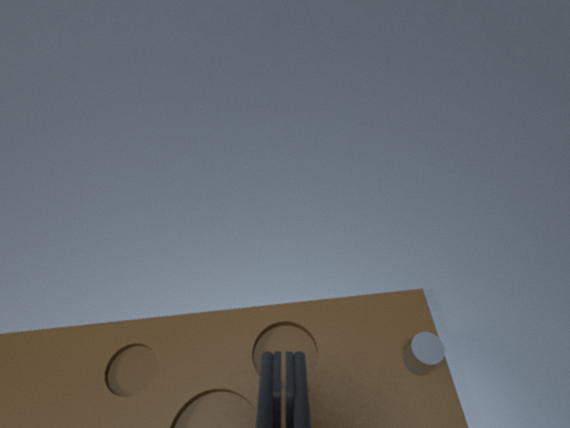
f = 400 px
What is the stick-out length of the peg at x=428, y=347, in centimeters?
2
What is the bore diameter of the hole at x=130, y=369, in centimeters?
2
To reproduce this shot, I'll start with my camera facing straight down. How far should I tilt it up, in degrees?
36
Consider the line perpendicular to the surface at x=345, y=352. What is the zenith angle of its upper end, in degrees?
0
